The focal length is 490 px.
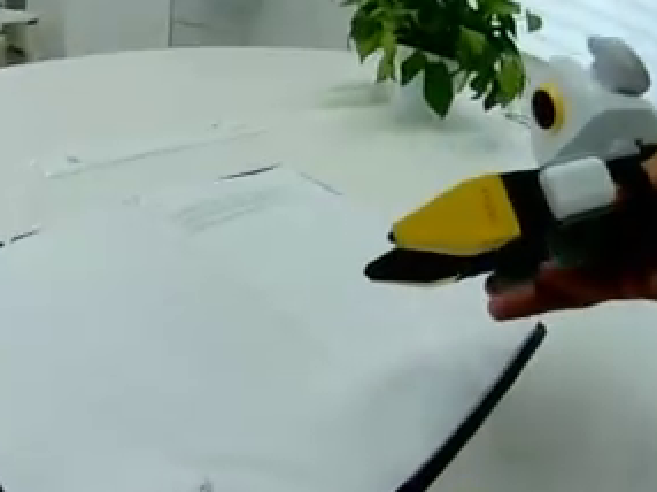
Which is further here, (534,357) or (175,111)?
(175,111)

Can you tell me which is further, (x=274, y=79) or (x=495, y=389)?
(x=274, y=79)

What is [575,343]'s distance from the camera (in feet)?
1.25

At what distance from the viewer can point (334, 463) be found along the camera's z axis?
0.718 ft

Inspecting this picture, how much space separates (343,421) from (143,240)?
199mm

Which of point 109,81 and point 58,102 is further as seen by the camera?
point 109,81

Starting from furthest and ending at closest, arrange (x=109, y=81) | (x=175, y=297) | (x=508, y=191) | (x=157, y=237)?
(x=109, y=81) → (x=157, y=237) → (x=175, y=297) → (x=508, y=191)

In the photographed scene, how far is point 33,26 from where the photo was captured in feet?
7.94

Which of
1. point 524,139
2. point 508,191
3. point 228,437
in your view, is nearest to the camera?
point 508,191

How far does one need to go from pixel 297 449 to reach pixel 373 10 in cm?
86.3

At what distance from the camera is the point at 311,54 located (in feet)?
4.49

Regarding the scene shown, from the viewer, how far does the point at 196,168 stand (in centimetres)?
48.5

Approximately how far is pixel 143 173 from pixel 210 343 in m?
0.25

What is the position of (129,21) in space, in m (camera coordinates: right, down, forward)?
(-1.128, -1.436, 2.602)

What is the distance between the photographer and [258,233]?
0.38 metres

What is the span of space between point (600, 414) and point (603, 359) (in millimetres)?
75

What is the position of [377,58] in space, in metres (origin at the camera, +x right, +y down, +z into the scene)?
(0.195, -0.639, 1.580)

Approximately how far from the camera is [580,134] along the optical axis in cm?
23.0

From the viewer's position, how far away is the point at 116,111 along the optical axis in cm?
60.9

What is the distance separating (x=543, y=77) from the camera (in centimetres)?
25.1

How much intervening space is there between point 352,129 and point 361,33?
317 millimetres

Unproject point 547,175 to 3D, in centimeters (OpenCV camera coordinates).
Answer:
(9.4, -3.1, 18.9)

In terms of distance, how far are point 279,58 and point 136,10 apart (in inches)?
78.86
